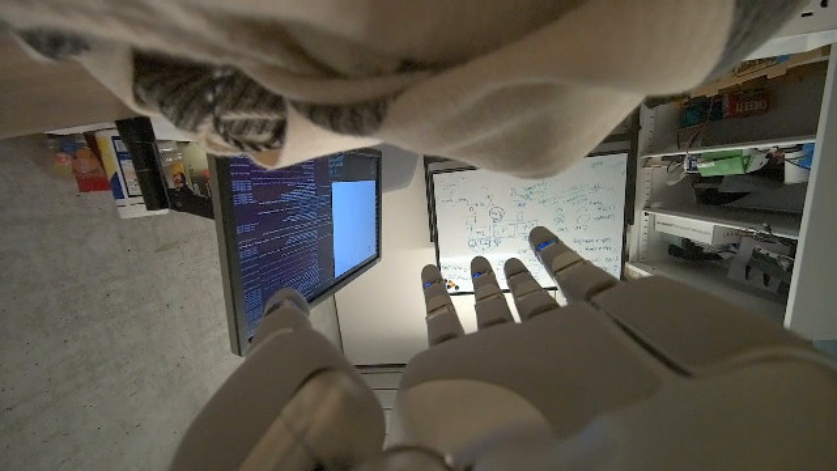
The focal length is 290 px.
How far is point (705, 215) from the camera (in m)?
1.497
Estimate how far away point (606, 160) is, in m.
1.715
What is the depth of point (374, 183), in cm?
101.2
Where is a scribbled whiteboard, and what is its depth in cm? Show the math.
Position in the image: (525, 208)
Edges: (437, 237), (623, 217)
Apparent size = √((623 − 437)² + (237 − 217)²) = 187 px
Physical size ≈ 114.8 cm
Depth = focal length × physical size / apparent size = 290 × 114.8 / 187 = 178.0 cm
